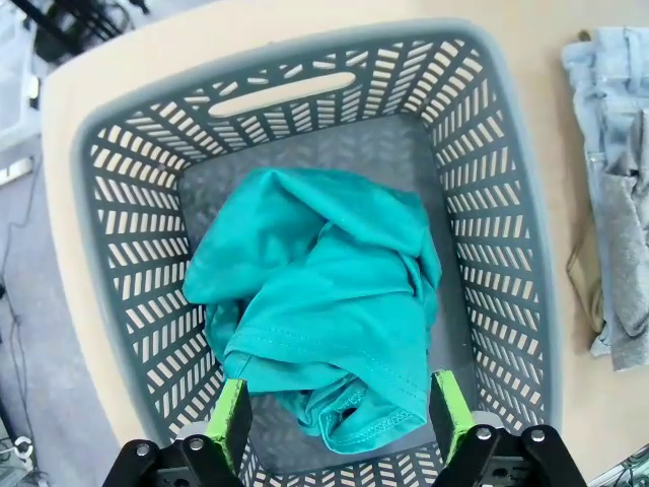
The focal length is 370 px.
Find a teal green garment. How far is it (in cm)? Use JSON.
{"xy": [314, 271], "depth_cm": 23.3}
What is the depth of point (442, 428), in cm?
10.6
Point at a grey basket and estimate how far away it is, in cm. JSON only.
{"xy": [438, 71], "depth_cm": 20.6}
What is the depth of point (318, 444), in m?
0.309
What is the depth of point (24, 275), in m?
1.081
